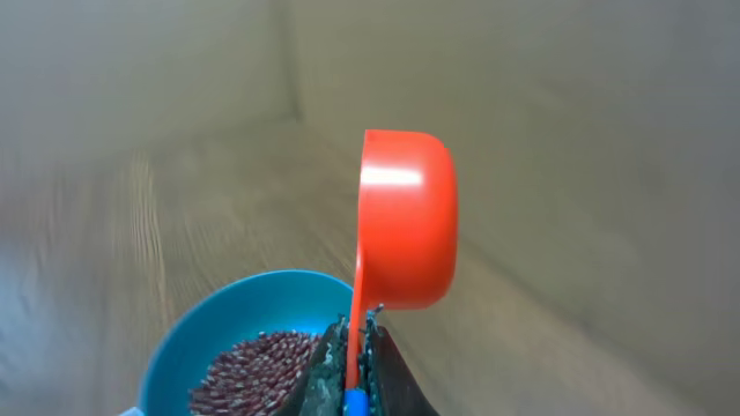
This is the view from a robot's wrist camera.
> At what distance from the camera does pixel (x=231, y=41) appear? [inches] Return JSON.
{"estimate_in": 33.5}
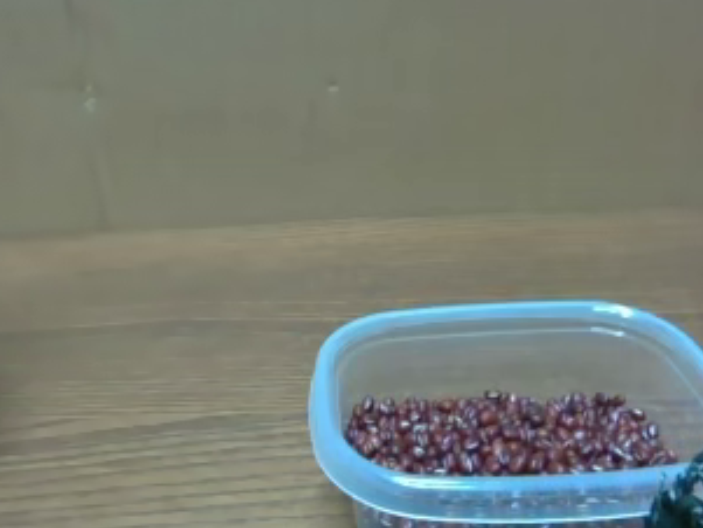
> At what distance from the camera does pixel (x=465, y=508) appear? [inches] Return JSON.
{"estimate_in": 10.1}
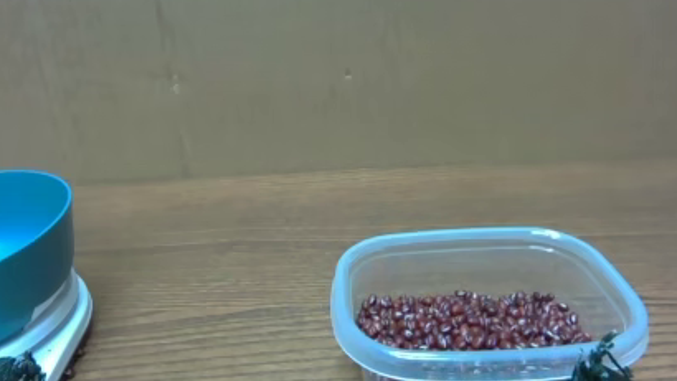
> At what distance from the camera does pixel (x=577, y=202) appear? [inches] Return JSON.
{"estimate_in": 21.2}
